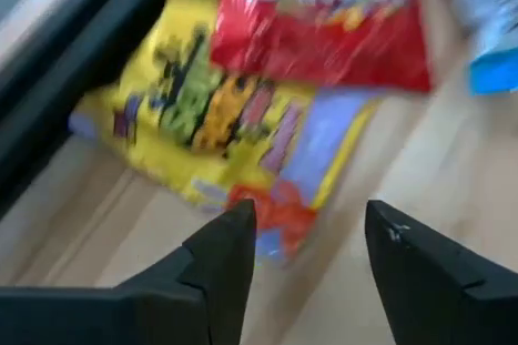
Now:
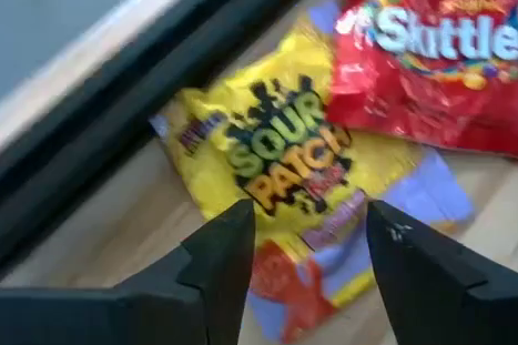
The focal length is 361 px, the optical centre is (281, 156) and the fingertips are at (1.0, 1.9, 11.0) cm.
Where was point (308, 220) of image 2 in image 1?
[258, 149]
